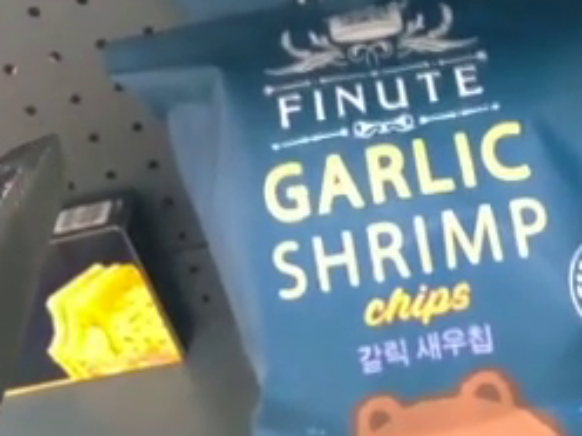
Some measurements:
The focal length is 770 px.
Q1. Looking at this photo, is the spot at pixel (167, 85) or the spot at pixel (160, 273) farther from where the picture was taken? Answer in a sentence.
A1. The spot at pixel (160, 273) lies farther out.

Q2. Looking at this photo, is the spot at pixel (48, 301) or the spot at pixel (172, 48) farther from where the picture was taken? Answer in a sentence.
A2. The spot at pixel (48, 301) lies farther out.

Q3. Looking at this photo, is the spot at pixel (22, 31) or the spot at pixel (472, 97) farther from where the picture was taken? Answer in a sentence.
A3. The spot at pixel (22, 31) lies farther out.

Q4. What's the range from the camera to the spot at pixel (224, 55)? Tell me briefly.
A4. About 28.1cm from the camera.

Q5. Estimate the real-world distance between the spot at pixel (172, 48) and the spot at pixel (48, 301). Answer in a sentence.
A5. They're about 20.1cm apart.

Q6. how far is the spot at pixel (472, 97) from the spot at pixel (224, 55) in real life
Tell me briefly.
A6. About 9.1cm.

